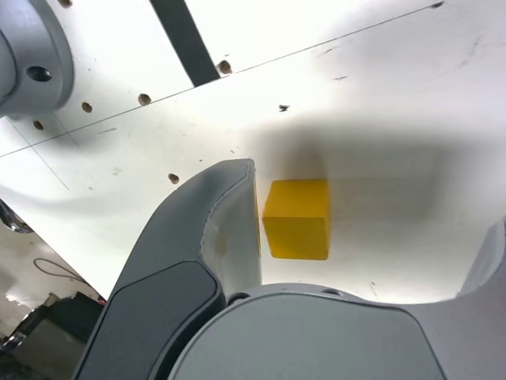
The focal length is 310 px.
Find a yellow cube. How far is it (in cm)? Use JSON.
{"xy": [297, 218], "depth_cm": 19.3}
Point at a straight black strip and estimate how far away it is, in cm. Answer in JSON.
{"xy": [183, 39], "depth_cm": 18.0}
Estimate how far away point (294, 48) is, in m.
0.169
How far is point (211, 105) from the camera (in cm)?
20.2
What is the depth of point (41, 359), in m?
1.610
